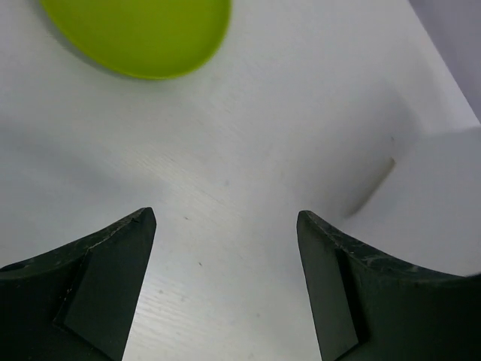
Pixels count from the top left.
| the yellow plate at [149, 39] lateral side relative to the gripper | left |
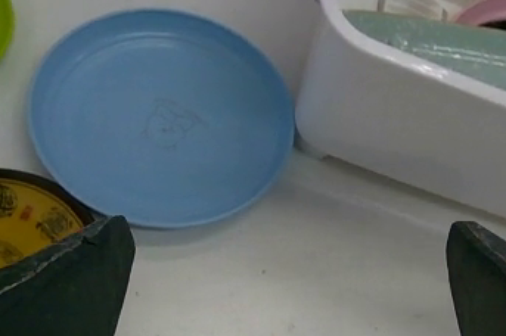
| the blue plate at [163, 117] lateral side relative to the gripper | left |
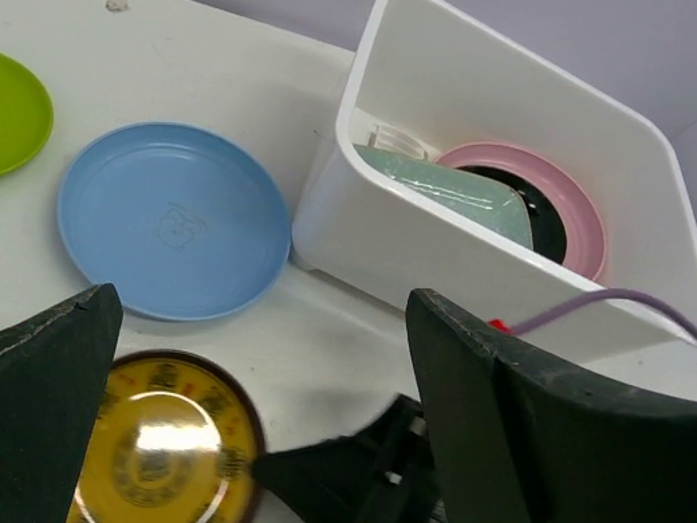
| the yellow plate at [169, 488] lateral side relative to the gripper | left |
